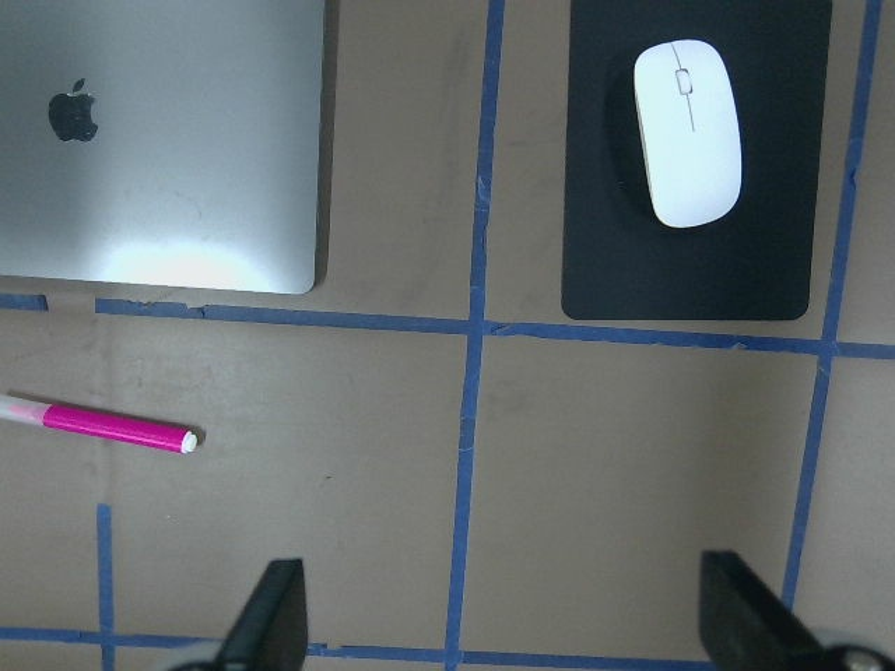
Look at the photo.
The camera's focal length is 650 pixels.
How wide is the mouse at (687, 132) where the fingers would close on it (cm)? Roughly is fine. About 6 centimeters.
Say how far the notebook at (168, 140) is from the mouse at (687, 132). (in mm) It's about 318 millimeters.
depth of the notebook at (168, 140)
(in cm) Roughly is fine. Roughly 40 centimeters.
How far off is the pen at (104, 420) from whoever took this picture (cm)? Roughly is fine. Depth: 43 centimeters.
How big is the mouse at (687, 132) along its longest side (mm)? Roughly 113 millimeters at its longest.
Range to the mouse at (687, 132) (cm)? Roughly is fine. About 39 centimeters.
